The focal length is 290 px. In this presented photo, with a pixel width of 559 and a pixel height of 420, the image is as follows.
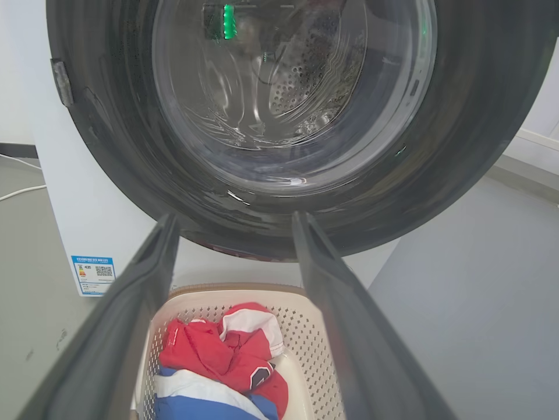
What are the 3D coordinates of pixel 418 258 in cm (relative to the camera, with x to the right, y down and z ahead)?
(41.2, 14.5, 89.8)

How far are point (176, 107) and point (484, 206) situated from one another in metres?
1.332

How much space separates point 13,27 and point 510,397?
100.4 cm

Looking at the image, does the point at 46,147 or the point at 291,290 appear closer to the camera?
the point at 46,147

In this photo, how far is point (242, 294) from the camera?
496mm

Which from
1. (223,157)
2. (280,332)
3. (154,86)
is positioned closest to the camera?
(154,86)

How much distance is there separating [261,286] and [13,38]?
470 millimetres

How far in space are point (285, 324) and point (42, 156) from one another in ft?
1.549

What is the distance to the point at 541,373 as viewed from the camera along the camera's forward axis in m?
0.667

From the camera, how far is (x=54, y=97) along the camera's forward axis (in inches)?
11.84

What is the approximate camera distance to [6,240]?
61.7 centimetres

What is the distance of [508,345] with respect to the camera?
2.329 feet

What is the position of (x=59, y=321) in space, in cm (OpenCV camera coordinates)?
(-42.2, 21.6, 50.3)

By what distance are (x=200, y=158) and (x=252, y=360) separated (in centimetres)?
32.9

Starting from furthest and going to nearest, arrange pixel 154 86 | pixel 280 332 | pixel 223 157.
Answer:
pixel 280 332
pixel 223 157
pixel 154 86

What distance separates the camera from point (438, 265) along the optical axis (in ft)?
2.941

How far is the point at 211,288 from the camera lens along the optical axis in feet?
1.551

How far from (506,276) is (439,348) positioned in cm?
43.2

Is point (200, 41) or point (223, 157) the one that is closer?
point (200, 41)

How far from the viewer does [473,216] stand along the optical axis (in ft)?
3.837

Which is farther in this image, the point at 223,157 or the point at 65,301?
the point at 65,301

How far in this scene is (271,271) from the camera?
568 mm

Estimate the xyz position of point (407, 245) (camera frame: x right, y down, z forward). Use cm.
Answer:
(39.9, 10.9, 93.9)
